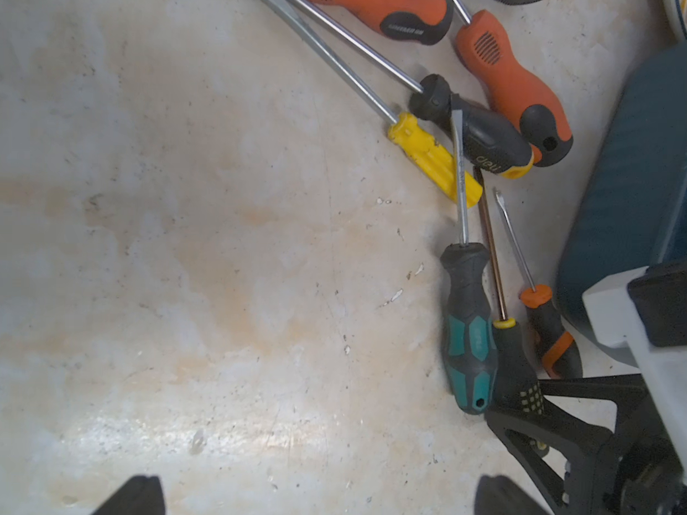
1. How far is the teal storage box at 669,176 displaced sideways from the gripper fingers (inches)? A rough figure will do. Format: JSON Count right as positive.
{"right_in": 9}
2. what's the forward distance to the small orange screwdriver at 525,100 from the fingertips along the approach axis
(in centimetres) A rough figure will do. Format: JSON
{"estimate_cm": 17}
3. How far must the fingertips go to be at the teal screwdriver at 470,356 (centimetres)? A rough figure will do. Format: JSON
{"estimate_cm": 15}
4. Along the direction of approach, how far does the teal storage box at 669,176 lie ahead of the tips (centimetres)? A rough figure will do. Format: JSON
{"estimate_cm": 17}
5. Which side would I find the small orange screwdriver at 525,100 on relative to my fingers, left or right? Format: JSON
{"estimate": "right"}
